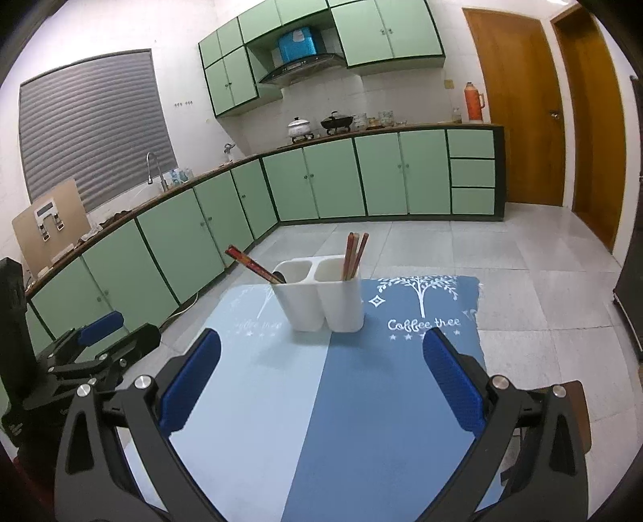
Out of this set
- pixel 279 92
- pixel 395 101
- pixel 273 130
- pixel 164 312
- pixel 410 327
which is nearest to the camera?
pixel 410 327

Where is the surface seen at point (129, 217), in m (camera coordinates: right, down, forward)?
(-1.166, -0.270, 1.130)

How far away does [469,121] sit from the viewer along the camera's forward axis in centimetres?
142.5

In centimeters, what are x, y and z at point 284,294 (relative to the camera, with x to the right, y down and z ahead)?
(-6.3, 5.4, 40.7)

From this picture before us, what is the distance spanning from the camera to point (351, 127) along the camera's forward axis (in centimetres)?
201.5

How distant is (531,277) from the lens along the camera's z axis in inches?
40.82

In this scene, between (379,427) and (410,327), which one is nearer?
(379,427)

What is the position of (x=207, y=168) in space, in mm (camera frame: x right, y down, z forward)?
(-1196, -980, 2232)

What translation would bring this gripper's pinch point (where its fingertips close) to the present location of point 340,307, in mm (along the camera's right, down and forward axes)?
(28, 38, 272)

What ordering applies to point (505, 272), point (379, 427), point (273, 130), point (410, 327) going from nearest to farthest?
point (379, 427)
point (410, 327)
point (505, 272)
point (273, 130)

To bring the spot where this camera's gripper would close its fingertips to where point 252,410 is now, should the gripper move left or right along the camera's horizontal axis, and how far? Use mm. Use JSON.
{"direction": "left", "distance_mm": 112}

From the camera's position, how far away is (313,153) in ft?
6.476

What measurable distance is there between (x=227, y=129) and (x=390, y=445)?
302.8 centimetres

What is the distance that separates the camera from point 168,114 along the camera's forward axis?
1.694m

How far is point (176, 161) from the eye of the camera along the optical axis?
1881mm

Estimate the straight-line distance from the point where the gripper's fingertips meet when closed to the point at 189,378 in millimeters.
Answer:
74

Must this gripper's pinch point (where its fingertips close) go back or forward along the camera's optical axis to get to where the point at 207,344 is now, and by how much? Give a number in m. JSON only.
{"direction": "back", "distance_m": 0.032}

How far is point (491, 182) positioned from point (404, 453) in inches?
76.02

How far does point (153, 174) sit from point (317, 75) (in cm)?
184.6

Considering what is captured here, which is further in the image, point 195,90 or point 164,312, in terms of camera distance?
point 195,90

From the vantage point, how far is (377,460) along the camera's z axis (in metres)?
0.226

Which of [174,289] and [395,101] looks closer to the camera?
[174,289]

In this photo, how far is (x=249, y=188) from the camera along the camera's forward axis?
82.23 inches

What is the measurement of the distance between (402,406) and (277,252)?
71.15 inches

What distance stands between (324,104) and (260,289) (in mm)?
2285

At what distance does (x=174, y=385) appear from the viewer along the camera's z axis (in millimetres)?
69

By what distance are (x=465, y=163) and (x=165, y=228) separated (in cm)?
216.5
